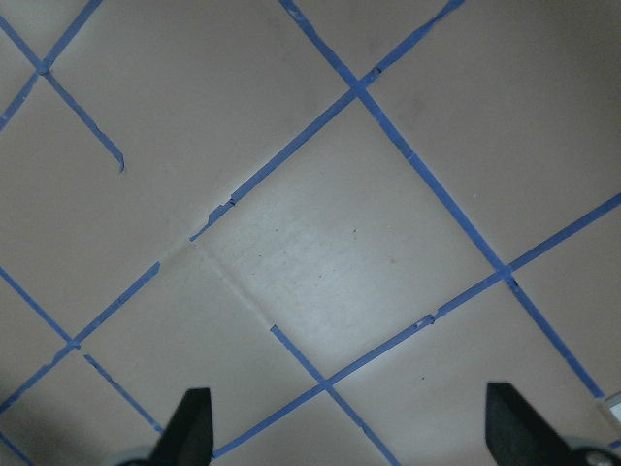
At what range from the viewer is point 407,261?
483 mm

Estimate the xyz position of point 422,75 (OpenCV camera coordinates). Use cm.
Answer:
(10.3, -14.8, 42.3)

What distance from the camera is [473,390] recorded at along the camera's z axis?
52.0cm

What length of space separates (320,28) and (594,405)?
498mm

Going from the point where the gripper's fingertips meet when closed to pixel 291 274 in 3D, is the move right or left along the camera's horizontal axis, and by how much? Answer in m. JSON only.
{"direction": "left", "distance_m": 0.035}

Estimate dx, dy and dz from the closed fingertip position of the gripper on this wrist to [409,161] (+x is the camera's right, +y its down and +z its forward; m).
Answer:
(0.085, -0.129, 0.290)

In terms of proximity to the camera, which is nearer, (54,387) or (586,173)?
(586,173)

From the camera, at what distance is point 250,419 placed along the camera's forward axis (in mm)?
587

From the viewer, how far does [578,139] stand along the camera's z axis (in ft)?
1.37

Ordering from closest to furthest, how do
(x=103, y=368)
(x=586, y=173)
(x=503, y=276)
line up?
(x=586, y=173) < (x=503, y=276) < (x=103, y=368)

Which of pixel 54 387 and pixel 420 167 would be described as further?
pixel 54 387

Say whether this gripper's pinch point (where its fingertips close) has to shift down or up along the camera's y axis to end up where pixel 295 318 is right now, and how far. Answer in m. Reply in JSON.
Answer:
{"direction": "down", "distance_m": 0.043}

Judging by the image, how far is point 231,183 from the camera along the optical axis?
0.49 metres

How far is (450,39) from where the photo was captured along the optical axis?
0.41 metres

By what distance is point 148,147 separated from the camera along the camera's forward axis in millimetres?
491

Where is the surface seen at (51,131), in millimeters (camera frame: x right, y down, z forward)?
(-292, -114, 504)

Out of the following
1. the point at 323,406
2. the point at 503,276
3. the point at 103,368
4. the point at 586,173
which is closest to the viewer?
the point at 586,173

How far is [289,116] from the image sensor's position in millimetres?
455

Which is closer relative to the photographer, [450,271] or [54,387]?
[450,271]

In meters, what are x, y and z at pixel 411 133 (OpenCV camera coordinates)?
(0.097, -0.097, 0.441)

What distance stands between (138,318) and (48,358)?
0.533 ft

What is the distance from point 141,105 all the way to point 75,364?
0.37 metres

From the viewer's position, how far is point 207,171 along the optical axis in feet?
1.60

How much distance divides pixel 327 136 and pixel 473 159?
0.14 metres

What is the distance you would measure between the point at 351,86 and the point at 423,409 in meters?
0.38

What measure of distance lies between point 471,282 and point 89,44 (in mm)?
469

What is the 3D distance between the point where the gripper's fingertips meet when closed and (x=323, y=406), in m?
0.43
